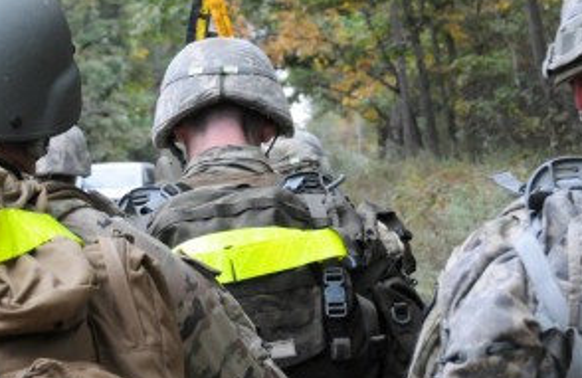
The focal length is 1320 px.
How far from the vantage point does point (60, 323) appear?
2.16 m

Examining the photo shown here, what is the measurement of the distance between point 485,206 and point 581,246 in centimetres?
1123

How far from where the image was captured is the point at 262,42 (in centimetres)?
2559

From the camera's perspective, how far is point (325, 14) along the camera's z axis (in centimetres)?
2435

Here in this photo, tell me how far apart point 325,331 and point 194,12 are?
33.3 ft

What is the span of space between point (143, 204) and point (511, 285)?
209 cm

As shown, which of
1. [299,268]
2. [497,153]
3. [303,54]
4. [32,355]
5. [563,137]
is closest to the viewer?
[32,355]

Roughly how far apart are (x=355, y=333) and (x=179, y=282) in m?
1.26

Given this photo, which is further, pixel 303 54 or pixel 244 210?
pixel 303 54

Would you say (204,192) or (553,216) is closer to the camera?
(553,216)

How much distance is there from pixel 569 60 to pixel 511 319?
0.69 meters

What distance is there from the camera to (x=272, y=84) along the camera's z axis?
4479 millimetres

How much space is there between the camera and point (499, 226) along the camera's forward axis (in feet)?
8.25

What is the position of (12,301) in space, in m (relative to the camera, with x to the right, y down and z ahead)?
(-0.45, 0.18, 2.12)

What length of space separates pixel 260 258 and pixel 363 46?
23507 millimetres

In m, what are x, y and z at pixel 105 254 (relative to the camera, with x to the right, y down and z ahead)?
(-0.32, 0.11, 2.30)

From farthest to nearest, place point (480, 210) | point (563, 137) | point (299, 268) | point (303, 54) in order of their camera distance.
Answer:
point (303, 54)
point (563, 137)
point (480, 210)
point (299, 268)

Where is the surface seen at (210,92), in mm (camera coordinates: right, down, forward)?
(-264, -319, 4347)

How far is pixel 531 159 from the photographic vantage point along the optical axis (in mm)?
16900

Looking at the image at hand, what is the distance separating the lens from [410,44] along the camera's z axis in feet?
77.8

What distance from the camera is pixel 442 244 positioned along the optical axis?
12.3m

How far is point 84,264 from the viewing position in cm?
220

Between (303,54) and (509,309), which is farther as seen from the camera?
(303,54)
